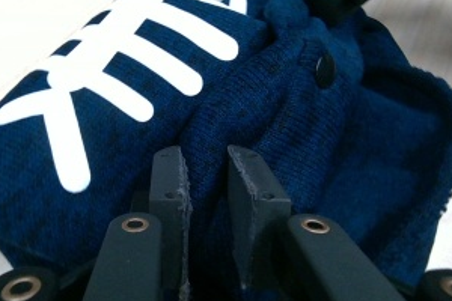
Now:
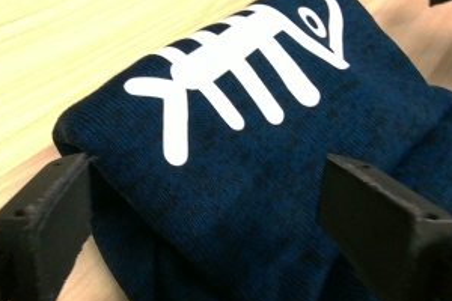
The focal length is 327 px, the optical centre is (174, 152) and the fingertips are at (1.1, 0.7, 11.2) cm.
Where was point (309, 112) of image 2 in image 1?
[231, 66]
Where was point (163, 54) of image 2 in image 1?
[40, 67]
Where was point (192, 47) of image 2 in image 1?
[70, 47]
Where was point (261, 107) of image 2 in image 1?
[170, 80]
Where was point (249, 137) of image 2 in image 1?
[163, 125]
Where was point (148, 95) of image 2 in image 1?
[23, 117]
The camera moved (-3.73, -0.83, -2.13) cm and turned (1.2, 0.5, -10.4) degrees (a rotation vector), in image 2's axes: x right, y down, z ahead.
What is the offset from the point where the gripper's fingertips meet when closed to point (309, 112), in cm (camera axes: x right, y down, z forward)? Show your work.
Match in image 1: (231, 66)
Lens distortion: small
With the camera's turn undone = (231, 66) rotated by (-1.2, -0.5, 10.4) degrees = (242, 85)
Shift in x = 242 − 309 = -67 px
Pixels from centre = 242 − 174 = 68 px
Depth = (focal length × move right − pixels from centre × move ahead) ÷ shift = (327 × (-3.73) − 68 × (-2.13)) ÷ (-67) = (-1219.71 − (-144.84)) ÷ (-67) = -1074.87 ÷ (-67) = 16.0 cm
Right of the camera = (x − centre x) × depth ÷ focal length = (309 − 174) × 16.0 ÷ 327 = 6.6 cm
Down from the camera = (y − centre y) × depth ÷ focal length = (112 − 152) × 16.0 ÷ 327 = -2.0 cm
Offset = (right, down, depth) − fingertips = (6.6, -2.0, 16.0) − (1.1, 0.7, 11.2) = (5.5, -2.7, 4.8) cm
Between the fingers? no
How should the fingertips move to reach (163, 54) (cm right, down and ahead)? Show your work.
Match in image 1: (40, 67)
Lens distortion: small
With the camera's turn undone = (40, 67) rotated by (-1.2, -0.5, 10.4) degrees = (54, 51)
Shift in x = 54 − 163 = -109 px
Pixels from centre = 54 − 174 = -120 px
Depth = (focal length × move right − pixels from centre × move ahead) ÷ shift = (327 × (-3.73) − (-120) × (-2.13)) ÷ (-109) = (-1219.71 − 255.6) ÷ (-109) = -1475.31 ÷ (-109) = 13.5 cm
Right of the camera = (x − centre x) × depth ÷ focal length = (163 − 174) × 13.5 ÷ 327 = -0.5 cm
Down from the camera = (y − centre y) × depth ÷ focal length = (54 − 152) × 13.5 ÷ 327 = -4.0 cm
Offset = (right, down, depth) − fingertips = (-0.5, -4.0, 13.5) − (1.1, 0.7, 11.2) = (-1.6, -4.7, 2.3) cm
Between the fingers? no
